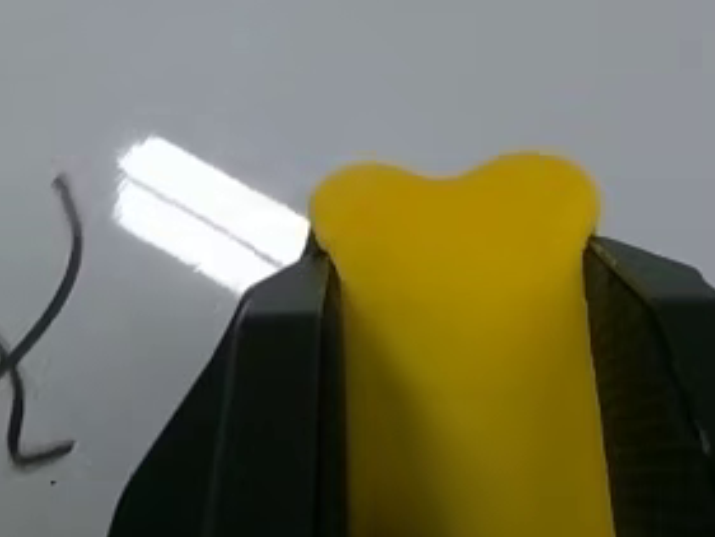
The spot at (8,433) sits 0.139 metres from the camera.
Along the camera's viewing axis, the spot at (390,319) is 0.097 metres out.
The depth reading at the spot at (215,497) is 0.066 metres.
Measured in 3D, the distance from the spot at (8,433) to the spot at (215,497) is 0.083 metres.
